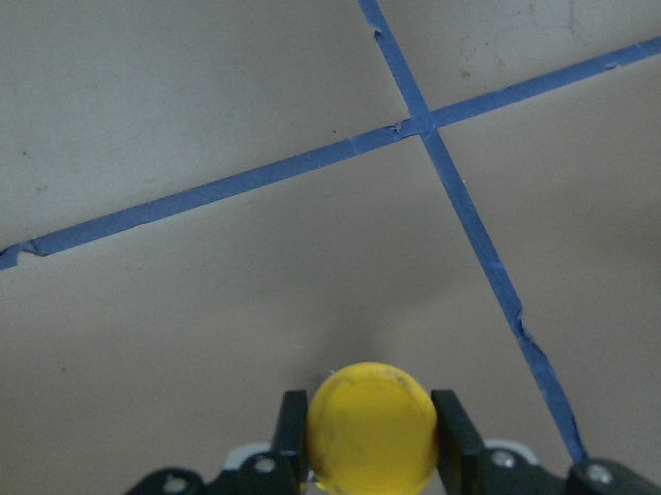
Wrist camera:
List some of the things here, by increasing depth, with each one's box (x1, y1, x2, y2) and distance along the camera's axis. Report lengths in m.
1. blue tape: [358, 0, 587, 463], 0.214 m
2. blue tape: [0, 119, 419, 269], 0.224 m
3. blue tape: [433, 36, 661, 128], 0.254 m

